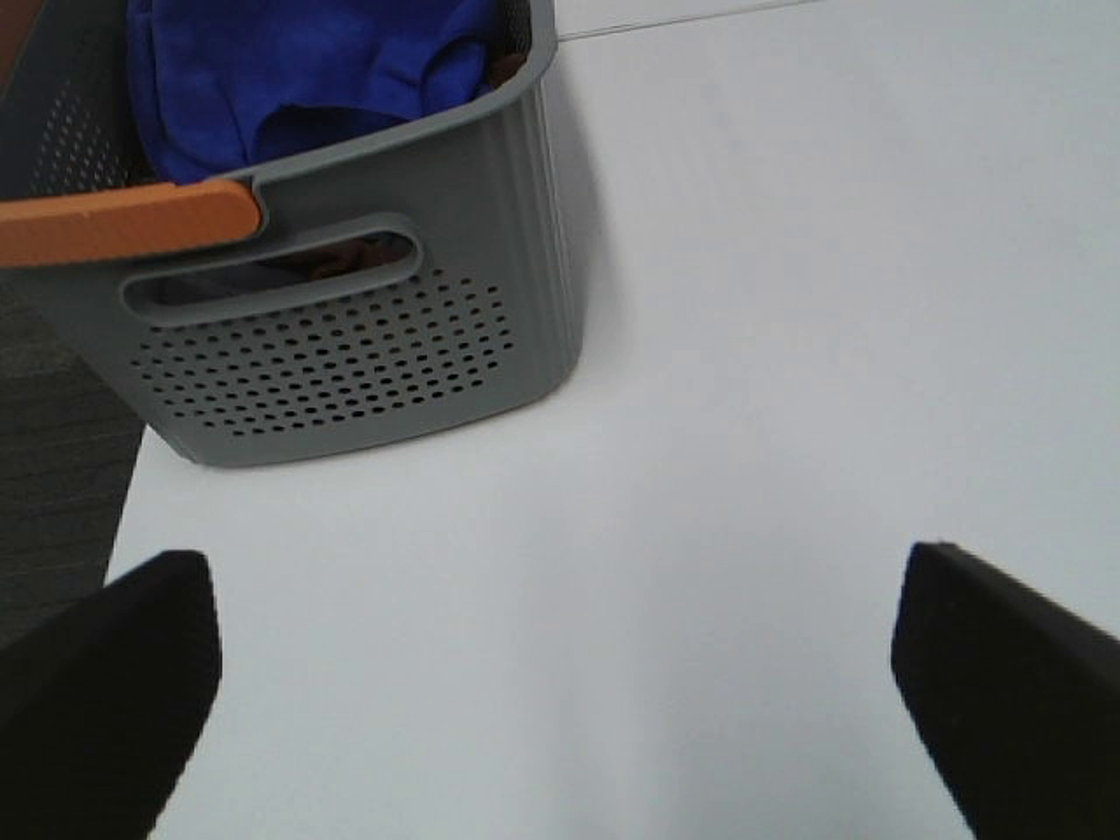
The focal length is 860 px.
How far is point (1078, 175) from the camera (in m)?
0.52
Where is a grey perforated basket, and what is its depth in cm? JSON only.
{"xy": [350, 349], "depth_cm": 39.6}
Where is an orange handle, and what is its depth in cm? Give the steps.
Pixel: (123, 224)
Edges: (125, 189), (133, 258)
Size in pixels = √((133 − 125)² + (258 − 189)²) = 69 px
Real size ≈ 2.6 cm
Depth = focal length × real size / size in pixels = 860 × 2.6 / 69 = 32.4 cm
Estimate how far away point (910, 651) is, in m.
0.12
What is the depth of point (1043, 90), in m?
0.58
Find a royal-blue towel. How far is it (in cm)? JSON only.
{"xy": [300, 70], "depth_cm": 56.2}
